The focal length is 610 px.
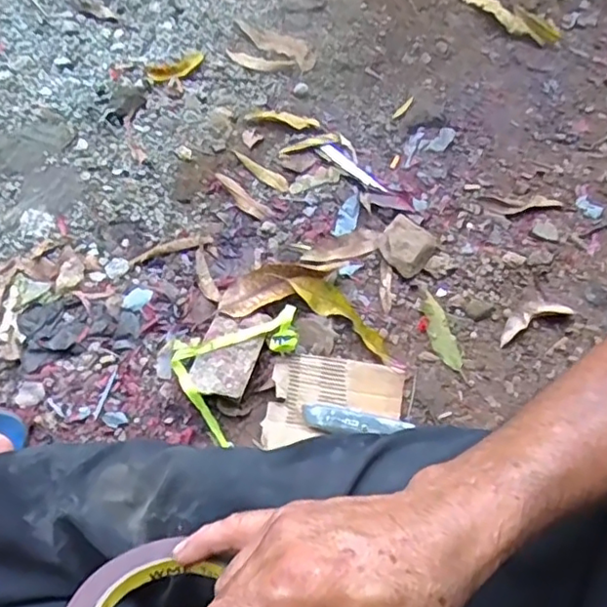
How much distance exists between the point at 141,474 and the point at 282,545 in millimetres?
250

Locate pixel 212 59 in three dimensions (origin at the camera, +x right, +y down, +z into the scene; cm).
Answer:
(-15.8, -42.3, 106.2)

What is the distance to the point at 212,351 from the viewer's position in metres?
0.760

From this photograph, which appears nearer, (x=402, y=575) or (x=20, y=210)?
(x=402, y=575)

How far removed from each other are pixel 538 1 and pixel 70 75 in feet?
2.822

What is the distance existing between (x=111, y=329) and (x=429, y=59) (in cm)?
71.8

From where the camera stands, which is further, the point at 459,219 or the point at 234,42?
the point at 234,42

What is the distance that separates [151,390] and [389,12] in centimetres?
82.8

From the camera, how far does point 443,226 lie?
0.927 m

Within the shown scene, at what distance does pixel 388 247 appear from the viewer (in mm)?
875

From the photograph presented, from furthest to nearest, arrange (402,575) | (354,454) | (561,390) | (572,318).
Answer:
(572,318) → (354,454) → (561,390) → (402,575)

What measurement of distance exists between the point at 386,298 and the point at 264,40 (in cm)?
56.3

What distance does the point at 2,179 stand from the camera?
0.878m

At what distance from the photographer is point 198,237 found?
2.847 feet

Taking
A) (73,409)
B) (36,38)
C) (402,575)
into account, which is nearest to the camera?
(402,575)

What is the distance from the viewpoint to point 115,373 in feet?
2.524

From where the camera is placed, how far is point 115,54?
103.3 centimetres

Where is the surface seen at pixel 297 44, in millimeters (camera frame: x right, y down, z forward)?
(-11, -466, 1105)

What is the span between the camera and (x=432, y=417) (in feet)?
2.547

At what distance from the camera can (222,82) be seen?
1032mm

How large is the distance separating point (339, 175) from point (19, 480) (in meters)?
0.629

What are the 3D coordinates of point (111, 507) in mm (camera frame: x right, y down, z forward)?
(-151, 161, 483)

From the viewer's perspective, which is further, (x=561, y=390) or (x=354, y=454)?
(x=354, y=454)
